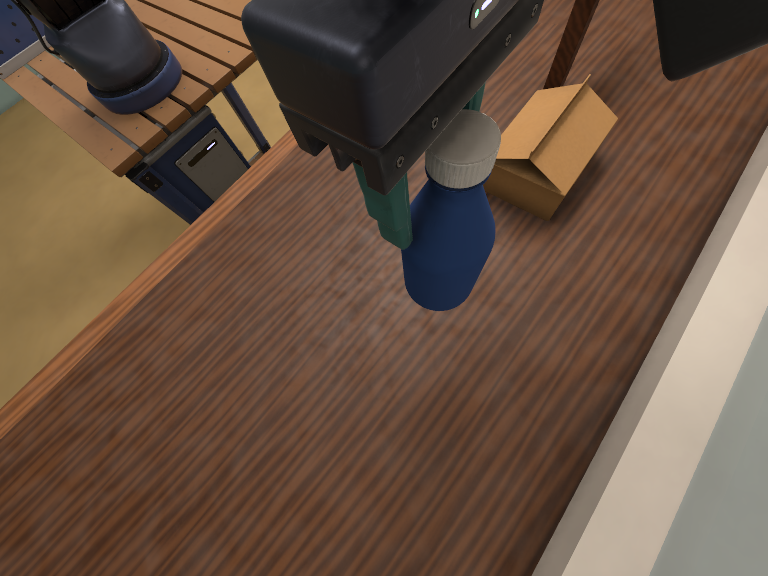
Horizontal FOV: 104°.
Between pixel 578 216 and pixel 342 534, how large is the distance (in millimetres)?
597

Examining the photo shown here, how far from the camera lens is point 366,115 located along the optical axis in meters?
0.080

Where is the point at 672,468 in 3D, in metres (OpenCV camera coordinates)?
(0.303, 0.189, 0.315)

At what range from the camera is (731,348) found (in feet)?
1.139

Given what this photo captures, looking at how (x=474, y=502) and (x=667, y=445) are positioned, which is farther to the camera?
(x=474, y=502)

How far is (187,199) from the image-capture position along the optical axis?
2.615ft

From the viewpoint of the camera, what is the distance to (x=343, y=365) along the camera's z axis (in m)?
0.470

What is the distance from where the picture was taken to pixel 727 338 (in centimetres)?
35.1

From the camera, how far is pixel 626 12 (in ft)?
2.199

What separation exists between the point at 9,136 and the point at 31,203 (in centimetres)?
81.3

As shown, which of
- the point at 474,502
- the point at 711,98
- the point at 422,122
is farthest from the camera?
the point at 711,98

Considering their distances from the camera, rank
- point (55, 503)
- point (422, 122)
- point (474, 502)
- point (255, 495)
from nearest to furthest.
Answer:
point (422, 122) → point (474, 502) → point (255, 495) → point (55, 503)

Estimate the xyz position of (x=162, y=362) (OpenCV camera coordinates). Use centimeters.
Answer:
(-37.8, 12.7, 51.2)

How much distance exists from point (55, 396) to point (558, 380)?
818 millimetres

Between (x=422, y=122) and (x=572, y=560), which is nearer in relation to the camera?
(x=422, y=122)

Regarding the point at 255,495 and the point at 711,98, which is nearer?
the point at 255,495

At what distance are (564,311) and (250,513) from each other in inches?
21.07

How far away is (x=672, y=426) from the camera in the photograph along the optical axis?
328mm

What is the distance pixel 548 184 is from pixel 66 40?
2.975ft

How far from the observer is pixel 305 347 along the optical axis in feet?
1.602

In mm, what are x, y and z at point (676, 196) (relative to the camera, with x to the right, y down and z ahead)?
(485, -152, 498)

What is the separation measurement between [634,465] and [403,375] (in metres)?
0.278

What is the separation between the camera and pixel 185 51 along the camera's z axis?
742 millimetres
